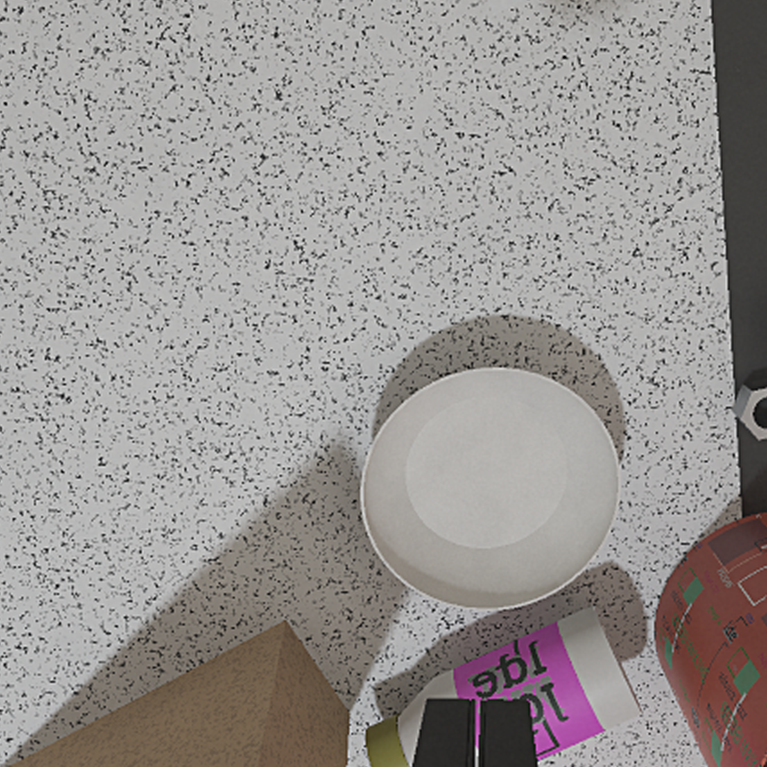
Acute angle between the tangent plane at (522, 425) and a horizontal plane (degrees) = 0
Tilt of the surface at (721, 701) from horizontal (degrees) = 90
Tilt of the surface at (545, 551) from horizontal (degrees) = 42
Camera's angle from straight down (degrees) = 17
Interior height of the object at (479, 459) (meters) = 0.018
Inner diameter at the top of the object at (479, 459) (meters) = 0.090
